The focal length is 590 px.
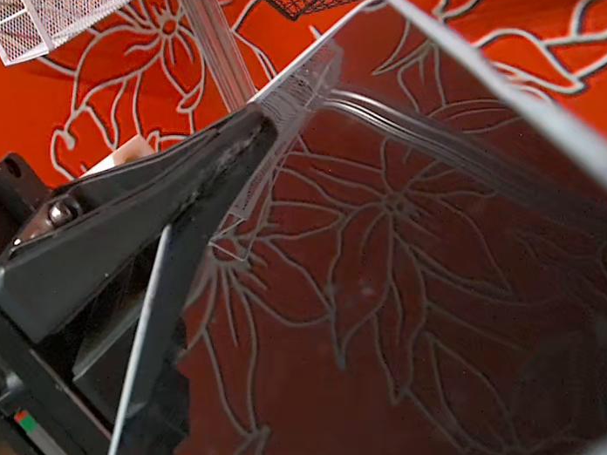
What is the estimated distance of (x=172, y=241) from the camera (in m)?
0.138

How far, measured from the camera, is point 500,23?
61.0 cm

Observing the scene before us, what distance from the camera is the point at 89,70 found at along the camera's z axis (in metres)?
0.708

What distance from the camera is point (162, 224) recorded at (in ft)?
0.471

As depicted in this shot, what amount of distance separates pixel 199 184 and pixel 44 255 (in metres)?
0.042

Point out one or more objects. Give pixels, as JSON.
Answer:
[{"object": "phone", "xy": [443, 315]}]

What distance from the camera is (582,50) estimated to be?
0.585 m

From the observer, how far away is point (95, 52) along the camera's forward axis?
28.05 inches

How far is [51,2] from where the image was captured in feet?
1.673

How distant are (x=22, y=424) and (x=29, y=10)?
45.8 centimetres

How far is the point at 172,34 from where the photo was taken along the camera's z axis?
31.22 inches

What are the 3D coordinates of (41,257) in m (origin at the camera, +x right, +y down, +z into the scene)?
(-0.064, 0.007, 0.134)

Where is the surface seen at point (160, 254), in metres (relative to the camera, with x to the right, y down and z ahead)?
(-0.034, 0.006, 0.135)
